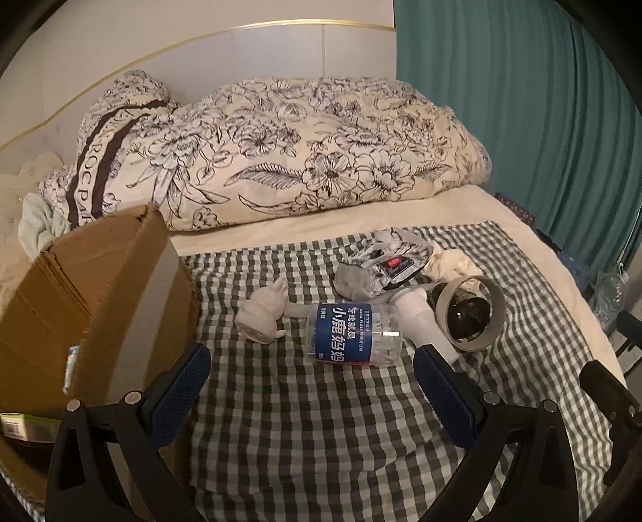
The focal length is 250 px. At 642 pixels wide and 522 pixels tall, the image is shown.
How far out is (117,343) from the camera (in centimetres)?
11.6

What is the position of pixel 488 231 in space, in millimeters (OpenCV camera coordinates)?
(330, -81, 368)

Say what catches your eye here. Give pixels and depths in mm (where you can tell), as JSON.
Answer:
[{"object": "white tube", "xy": [425, 321], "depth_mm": 235}, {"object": "cream cloth", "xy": [450, 259], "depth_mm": 278}, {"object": "cardboard box", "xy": [104, 289]}, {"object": "blue label", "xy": [353, 339], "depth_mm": 208}, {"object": "tape roll", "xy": [470, 313], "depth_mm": 239}, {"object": "folded floral duvet", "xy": [281, 153], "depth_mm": 400}]

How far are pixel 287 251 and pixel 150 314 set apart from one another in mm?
242

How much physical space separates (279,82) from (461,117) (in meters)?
1.079

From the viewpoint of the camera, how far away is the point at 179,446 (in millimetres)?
150

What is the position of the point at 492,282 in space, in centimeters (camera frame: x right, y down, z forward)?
(19.8, 0.7, 21.7)

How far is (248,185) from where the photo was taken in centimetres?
39.4

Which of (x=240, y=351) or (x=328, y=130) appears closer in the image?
(x=240, y=351)

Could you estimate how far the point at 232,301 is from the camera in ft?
0.988

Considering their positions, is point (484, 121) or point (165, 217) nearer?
point (165, 217)

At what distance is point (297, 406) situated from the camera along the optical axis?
0.210 m

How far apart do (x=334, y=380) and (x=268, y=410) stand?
0.235ft

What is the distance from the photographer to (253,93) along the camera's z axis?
1.635 ft

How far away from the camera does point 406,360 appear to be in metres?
0.239

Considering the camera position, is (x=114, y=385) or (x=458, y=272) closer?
(x=114, y=385)

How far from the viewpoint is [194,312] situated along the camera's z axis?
27.5 centimetres

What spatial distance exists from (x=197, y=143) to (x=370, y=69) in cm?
93.4
